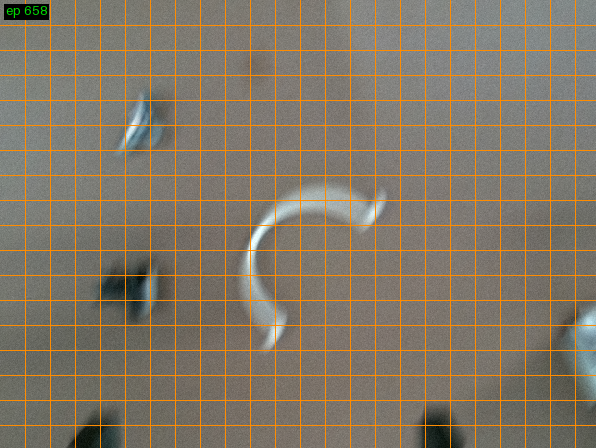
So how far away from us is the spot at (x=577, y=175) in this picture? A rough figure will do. From the lens, the spot at (x=577, y=175) is about 55 centimeters away.
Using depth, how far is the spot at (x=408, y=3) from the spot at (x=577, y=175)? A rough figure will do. The real-world distance between the spot at (x=408, y=3) and the spot at (x=577, y=175) is approximately 26 centimeters.
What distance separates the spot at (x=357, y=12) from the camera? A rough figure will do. The spot at (x=357, y=12) appears at a camera distance of 52 centimeters.
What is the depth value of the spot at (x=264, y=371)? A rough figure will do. Measured from the camera, the spot at (x=264, y=371) is 60 centimeters away.
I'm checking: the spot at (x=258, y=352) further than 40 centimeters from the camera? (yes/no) yes
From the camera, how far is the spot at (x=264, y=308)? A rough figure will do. In this image, the depth of the spot at (x=264, y=308) is roughly 56 centimeters.
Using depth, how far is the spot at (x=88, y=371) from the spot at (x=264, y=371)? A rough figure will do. The spot at (x=264, y=371) lies at a distance from the spot at (x=88, y=371) of about 21 centimeters.
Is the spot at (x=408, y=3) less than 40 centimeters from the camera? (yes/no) no
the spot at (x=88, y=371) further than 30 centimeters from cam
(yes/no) yes
